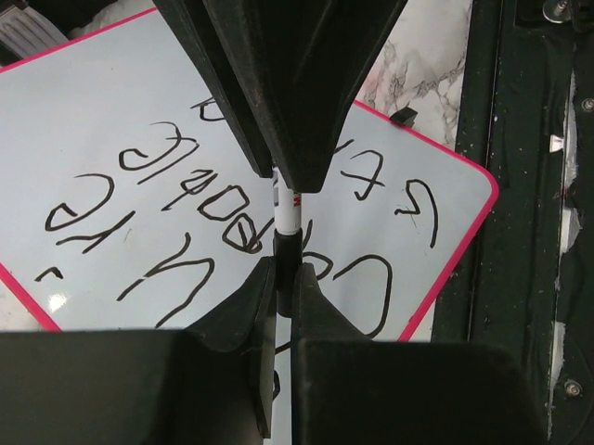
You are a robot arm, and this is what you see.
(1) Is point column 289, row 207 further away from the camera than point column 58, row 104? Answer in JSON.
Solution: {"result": false}
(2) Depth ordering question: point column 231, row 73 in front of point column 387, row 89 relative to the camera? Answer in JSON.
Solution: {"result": true}
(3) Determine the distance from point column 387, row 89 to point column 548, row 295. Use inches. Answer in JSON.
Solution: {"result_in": 9}
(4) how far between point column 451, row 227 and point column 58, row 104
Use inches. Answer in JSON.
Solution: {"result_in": 13}
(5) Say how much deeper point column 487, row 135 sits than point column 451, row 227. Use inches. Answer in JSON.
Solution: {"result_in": 3}
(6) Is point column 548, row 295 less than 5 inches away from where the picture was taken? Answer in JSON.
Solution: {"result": false}
